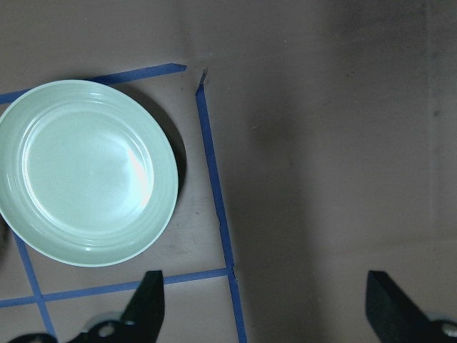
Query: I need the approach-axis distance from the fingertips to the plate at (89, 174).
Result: Approximately 20.5 cm.
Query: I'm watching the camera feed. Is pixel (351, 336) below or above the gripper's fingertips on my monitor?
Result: Pixel (351, 336) appears below the gripper's fingertips in the shot.
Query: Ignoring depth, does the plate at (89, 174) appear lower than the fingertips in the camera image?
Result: No.
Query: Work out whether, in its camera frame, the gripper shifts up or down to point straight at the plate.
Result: Move the hand up.
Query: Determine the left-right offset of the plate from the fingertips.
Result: Estimate: 16.8 cm to the left.
